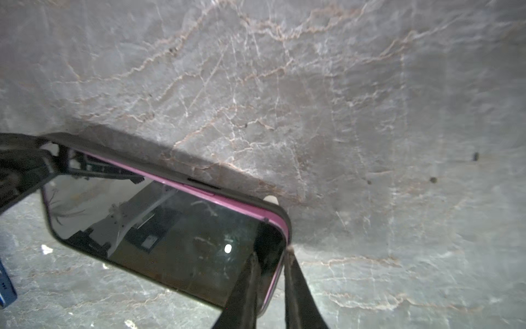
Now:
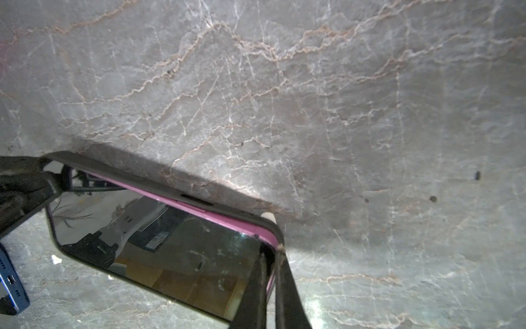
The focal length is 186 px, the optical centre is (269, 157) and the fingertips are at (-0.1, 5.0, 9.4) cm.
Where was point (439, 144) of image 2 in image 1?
[440, 125]
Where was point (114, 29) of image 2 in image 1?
[113, 3]
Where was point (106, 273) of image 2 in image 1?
[102, 261]
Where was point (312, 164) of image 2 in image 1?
[316, 146]
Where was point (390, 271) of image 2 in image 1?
[390, 252]
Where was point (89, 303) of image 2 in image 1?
[82, 294]
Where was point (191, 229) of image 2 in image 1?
[197, 215]
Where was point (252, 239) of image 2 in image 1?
[261, 223]
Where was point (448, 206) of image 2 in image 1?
[447, 186]
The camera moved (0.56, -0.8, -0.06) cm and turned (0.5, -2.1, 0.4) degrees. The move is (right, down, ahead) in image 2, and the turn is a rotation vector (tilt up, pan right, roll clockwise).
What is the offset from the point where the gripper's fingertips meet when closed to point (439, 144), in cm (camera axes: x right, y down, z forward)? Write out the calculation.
Same point in image 1: (440, 125)
Lens distortion: small
Corrected for the turn = (440, 125) rotated by (-0.5, 2.1, -0.4) degrees = (453, 124)
Shift in y = 124 - 144 = -20 px
Pixels from centre = 124 - 157 = -33 px
Depth = (focal length * move down - pixels from centre * move ahead) / shift = (186 * (-0.8) - (-33) * (-0.06)) / (-20) = (-148.8 - 1.98) / (-20) = -150.78 / (-20) = 7.5 cm
Right of the camera = (x - centre x) * depth / focal length = (439 - 269) * 7.5 / 186 = 6.9 cm
Down from the camera = (y - centre y) * depth / focal length = (144 - 157) * 7.5 / 186 = -0.5 cm
Offset = (right, down, depth) - fingertips = (6.9, -0.5, 7.5) - (-0.1, 5.0, 9.4) = (7.0, -5.5, -1.9) cm
Between the fingers? no
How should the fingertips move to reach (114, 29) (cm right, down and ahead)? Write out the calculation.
Same point in image 1: (113, 3)
Lens distortion: small
Corrected for the turn = (113, 3) rotated by (-0.5, 2.1, -0.4) degrees = (124, 11)
Shift in y = 11 - 29 = -18 px
Pixels from centre = 11 - 157 = -146 px
Depth = (focal length * move down - pixels from centre * move ahead) / shift = (186 * (-0.8) - (-146) * (-0.06)) / (-18) = (-148.8 - 8.76) / (-18) = -157.56 / (-18) = 8.8 cm
Right of the camera ≈ -7.4 cm
Down from the camera ≈ -5.7 cm
Offset = (right, down, depth) - fingertips = (-7.4, -5.7, 8.8) - (-0.1, 5.0, 9.4) = (-7.3, -10.7, -0.6) cm
Between the fingers? no
